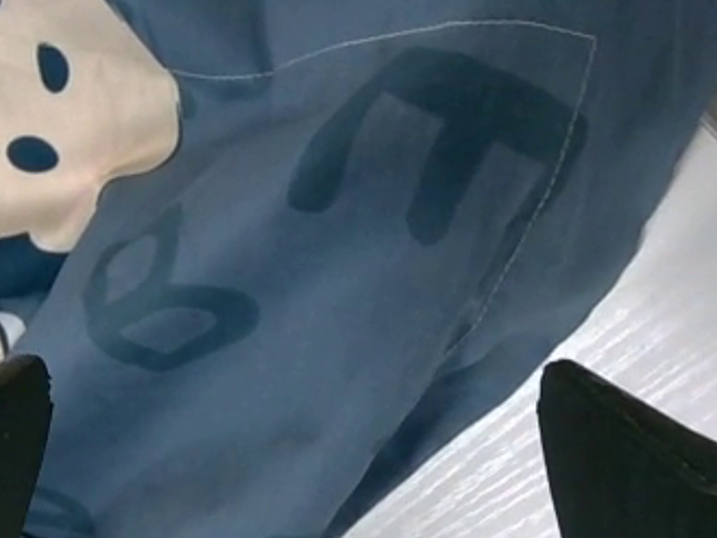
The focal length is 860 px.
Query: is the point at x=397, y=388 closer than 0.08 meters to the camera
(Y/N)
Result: N.
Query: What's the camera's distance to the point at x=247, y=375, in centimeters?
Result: Approximately 22.6 centimeters.
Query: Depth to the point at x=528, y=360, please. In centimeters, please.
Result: Approximately 23.1 centimeters.
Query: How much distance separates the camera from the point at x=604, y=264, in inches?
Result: Approximately 8.5 inches.
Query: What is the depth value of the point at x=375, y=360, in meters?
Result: Approximately 0.209 meters.
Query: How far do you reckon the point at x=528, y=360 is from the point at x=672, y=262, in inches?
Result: Approximately 1.8 inches.
